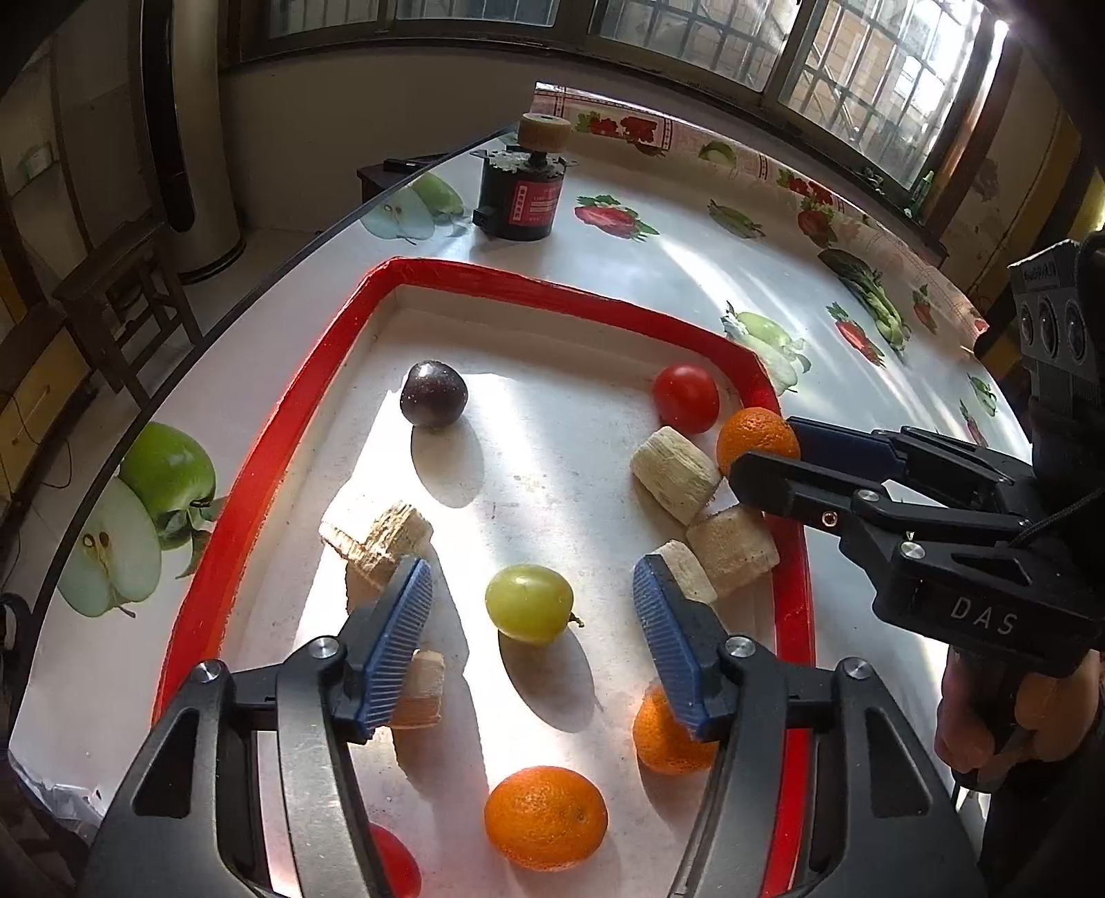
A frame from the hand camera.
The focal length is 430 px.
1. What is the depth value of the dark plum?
15.9cm.
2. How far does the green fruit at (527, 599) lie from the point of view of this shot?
12.2cm.
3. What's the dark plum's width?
2.6cm.
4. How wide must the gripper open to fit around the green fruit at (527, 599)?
2.6cm.
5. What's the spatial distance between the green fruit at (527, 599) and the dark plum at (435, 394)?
8.3cm.
